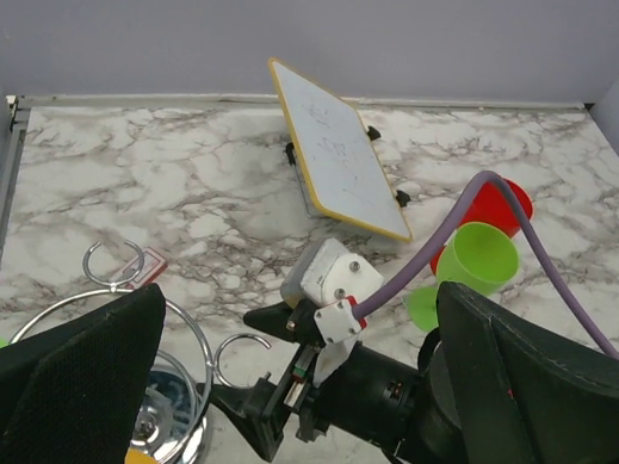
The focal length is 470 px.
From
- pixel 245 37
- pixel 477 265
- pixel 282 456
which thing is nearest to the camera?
pixel 282 456

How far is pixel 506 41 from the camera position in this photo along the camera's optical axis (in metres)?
0.858

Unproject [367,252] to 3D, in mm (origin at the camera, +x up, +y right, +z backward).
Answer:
(-31, 89, -711)

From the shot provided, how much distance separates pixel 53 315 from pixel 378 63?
0.664m

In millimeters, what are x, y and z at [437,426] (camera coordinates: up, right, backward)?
(-105, 69, -249)

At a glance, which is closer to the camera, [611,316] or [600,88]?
[611,316]

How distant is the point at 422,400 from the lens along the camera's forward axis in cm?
26.0

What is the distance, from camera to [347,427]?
29.7 cm

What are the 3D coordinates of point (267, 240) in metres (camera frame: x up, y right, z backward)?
(-0.012, -0.061, -0.693)

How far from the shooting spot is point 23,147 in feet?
2.364

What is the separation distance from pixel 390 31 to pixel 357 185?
0.317 metres

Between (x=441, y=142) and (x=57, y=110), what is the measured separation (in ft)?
2.193

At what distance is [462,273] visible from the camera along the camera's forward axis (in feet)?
1.722

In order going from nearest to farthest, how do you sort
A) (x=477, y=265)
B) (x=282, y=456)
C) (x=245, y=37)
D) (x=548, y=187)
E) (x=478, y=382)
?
(x=478, y=382) < (x=282, y=456) < (x=477, y=265) < (x=245, y=37) < (x=548, y=187)

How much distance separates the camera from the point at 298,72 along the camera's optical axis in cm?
76.1

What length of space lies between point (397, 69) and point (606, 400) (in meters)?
0.884

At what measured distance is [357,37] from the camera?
2.626ft

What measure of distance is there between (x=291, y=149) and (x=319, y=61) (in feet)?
0.564

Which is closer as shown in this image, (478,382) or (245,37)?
(478,382)

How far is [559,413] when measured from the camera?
0.242ft

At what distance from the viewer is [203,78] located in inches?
32.18

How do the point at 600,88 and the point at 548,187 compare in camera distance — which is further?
the point at 600,88

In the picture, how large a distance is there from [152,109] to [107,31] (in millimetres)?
134
